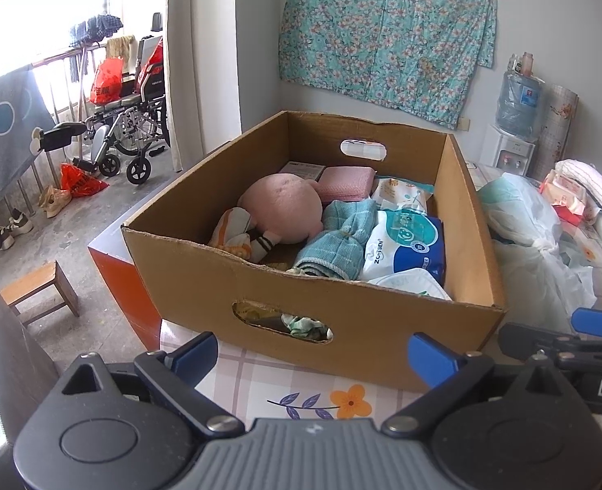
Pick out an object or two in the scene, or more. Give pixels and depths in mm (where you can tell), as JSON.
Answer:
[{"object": "teal towel", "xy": [335, 247], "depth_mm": 285}, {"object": "wheelchair", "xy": [131, 120], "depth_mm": 1813}, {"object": "pink plush doll", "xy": [284, 208], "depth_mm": 315}, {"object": "pink cloth", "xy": [347, 183], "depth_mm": 385}, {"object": "water dispenser", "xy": [514, 120]}, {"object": "wooden stool", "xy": [37, 288]}]

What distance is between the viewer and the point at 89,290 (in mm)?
1102

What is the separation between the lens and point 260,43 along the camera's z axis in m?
1.629

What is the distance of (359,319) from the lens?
179 mm

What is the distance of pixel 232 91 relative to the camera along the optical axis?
162.0cm

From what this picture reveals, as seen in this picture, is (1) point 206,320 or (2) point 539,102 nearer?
(1) point 206,320

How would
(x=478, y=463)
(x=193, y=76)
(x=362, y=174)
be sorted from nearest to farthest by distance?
(x=478, y=463), (x=362, y=174), (x=193, y=76)

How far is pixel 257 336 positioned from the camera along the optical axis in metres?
0.227

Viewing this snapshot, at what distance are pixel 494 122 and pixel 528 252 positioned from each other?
5.939ft

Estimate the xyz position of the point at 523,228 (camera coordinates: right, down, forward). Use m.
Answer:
(0.248, -0.024, 0.274)

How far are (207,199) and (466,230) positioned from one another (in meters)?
0.247

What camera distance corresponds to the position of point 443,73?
5.004ft

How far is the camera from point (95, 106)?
1.896m

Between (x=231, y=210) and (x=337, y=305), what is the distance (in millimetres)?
170

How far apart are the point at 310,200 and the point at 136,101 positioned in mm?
2200

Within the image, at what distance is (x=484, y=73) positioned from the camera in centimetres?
141.2

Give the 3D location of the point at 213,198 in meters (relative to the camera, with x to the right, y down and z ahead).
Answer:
(-0.092, -0.050, 0.310)

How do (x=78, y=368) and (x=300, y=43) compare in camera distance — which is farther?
(x=300, y=43)
